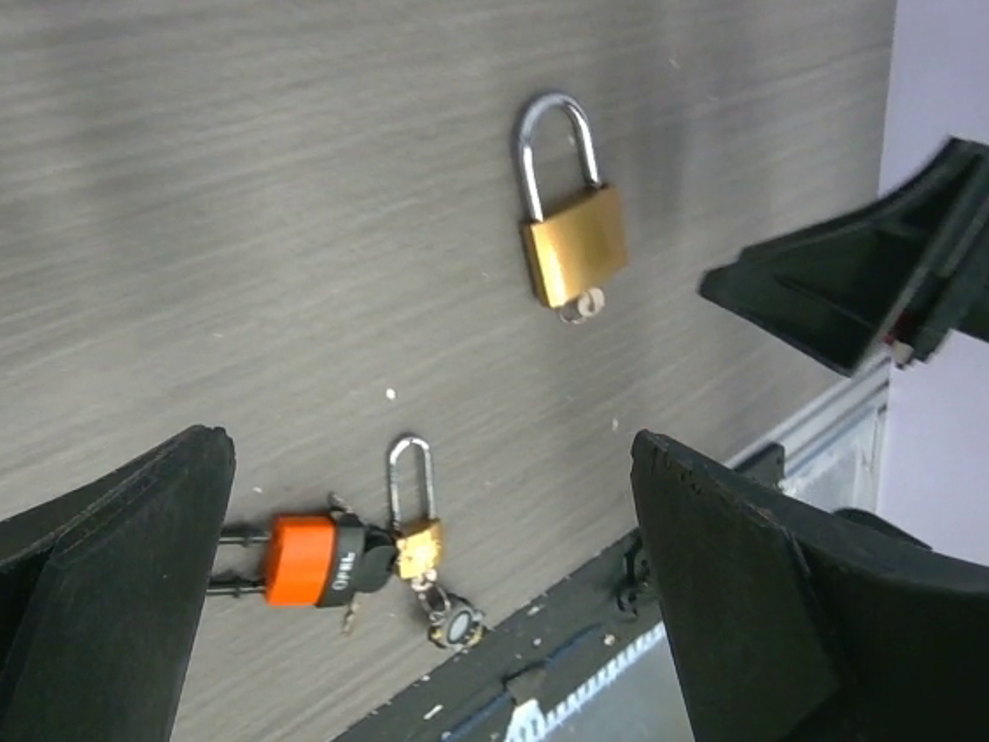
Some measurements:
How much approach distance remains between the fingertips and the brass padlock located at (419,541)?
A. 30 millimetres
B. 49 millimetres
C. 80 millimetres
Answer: C. 80 millimetres
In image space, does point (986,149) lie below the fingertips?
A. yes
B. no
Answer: B. no
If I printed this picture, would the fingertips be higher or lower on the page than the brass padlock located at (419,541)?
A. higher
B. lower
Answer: A. higher
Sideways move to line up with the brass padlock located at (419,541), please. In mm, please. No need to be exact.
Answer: Left by 11 millimetres.
